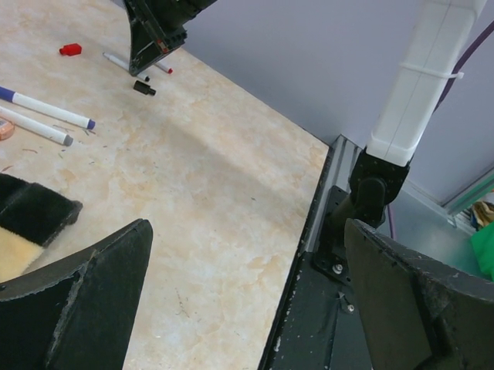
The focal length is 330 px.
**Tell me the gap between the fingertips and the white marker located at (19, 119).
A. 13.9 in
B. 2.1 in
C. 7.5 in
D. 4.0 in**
A

